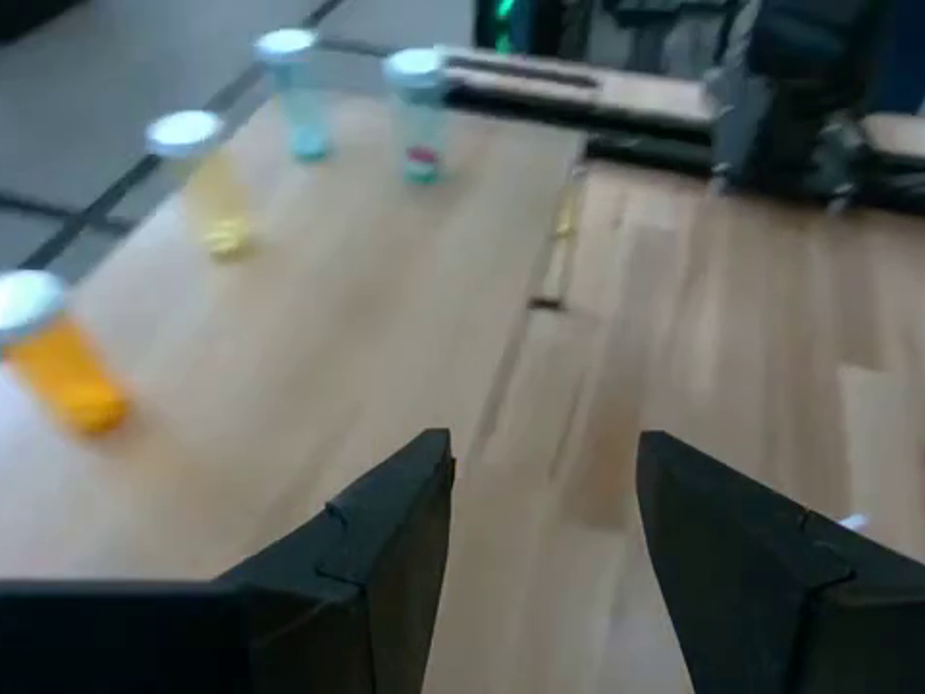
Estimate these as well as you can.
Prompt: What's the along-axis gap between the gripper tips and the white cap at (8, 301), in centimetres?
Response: 8.1 cm or so.

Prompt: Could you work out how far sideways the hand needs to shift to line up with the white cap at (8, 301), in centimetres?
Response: Just about 15.7 cm to the left.

